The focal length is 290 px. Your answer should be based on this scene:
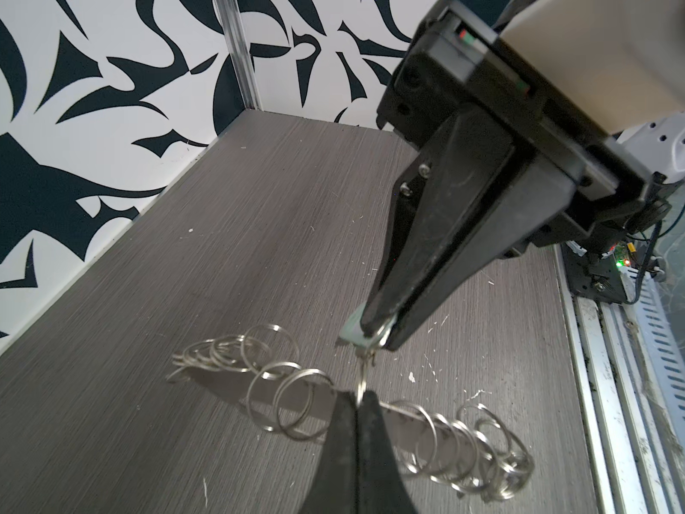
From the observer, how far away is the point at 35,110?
40.0 centimetres

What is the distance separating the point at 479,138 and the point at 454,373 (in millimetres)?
326

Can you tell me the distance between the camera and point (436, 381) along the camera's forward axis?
0.348 meters

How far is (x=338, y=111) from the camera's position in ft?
2.476

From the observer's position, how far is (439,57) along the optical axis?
8.8cm

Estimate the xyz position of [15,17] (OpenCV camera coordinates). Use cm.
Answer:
(-40.6, -27.8, 36.3)

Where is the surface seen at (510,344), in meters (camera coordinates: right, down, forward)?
(0.219, 0.106, 0.370)

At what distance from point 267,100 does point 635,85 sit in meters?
0.860

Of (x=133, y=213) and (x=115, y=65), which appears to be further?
(x=133, y=213)

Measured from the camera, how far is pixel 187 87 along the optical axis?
61.3 centimetres

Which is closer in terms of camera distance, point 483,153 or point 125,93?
point 483,153

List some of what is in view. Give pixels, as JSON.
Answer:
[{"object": "split ring", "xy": [361, 372]}, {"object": "pale mint tag", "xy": [352, 333]}, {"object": "keyring", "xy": [234, 353]}]

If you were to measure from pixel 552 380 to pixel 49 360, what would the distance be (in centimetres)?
62.8

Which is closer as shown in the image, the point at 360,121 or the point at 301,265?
the point at 301,265

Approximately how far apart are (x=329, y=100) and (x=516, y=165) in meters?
0.745

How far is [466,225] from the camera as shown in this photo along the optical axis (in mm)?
94

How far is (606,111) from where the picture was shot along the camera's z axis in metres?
0.089

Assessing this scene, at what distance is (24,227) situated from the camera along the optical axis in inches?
16.40
